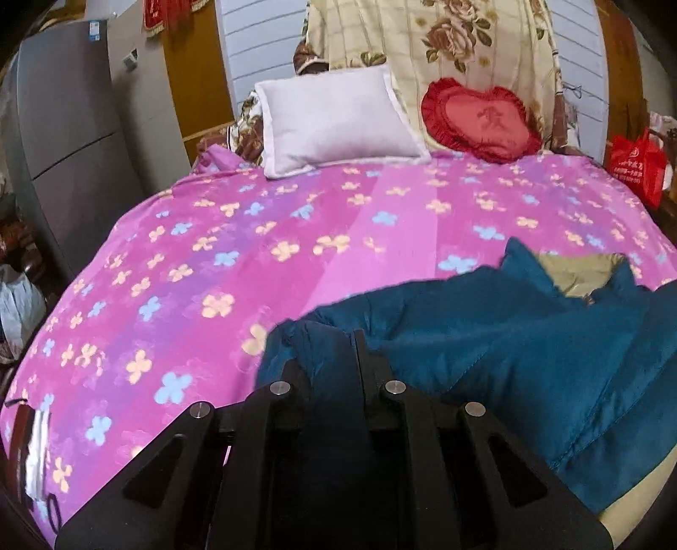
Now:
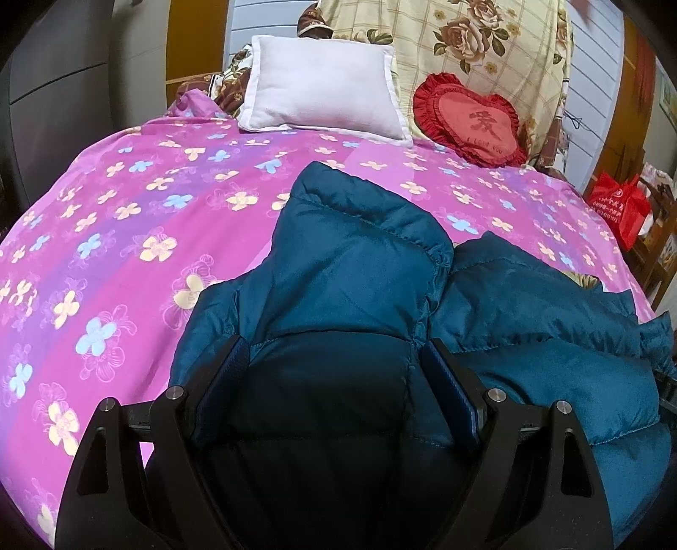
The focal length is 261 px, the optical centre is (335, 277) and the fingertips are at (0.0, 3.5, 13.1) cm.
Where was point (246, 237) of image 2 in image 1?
[296, 285]
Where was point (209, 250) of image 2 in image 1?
[266, 301]
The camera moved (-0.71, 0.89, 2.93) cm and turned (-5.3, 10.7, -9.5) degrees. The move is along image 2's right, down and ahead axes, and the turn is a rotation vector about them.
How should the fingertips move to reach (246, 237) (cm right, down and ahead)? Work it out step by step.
Same point in image 1: (296, 285)
Lens distortion: small
With the camera's turn undone = (296, 285) rotated by (5.3, -10.7, 9.5) degrees = (245, 250)
Parallax in y = 250 − 237 = 13 px
Pixels from centre = 250 − 277 = -27 px
Depth = (focal length × move down − pixels from centre × move ahead) ÷ parallax = (261 × 0.89 − (-27) × 2.93) ÷ 13 = (232.29 − (-79.11)) ÷ 13 = 311.4 ÷ 13 = 24.0 cm
Right of the camera ≈ -8.6 cm
Down from the camera ≈ -3.8 cm
Offset = (right, down, depth) − fingertips = (-8.6, -3.8, 24.0) − (0.0, 3.5, 13.1) = (-8.6, -7.3, 10.9) cm
Between the fingers? no
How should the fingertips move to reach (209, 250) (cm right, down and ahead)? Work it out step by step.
Same point in image 1: (266, 301)
Lens distortion: too large to triangulate
Estimated depth ≈ 21.1 cm
Right of the camera ≈ -11.1 cm
Down from the camera ≈ -2.4 cm
Offset = (right, down, depth) − fingertips = (-11.1, -2.4, 21.1) − (0.0, 3.5, 13.1) = (-11.1, -5.9, 8.0) cm
Between the fingers? no
